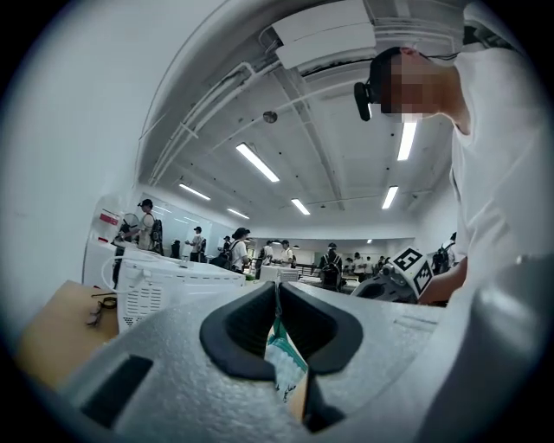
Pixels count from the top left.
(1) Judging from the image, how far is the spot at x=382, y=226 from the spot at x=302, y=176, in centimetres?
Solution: around 360.2 cm
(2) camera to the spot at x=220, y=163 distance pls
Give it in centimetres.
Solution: around 393.2 cm
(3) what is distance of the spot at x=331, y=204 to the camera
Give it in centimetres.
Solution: around 509.9 cm
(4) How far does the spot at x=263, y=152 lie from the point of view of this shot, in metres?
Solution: around 3.282 m
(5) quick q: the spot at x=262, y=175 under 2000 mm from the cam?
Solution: no
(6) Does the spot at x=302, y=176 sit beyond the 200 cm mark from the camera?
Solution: yes
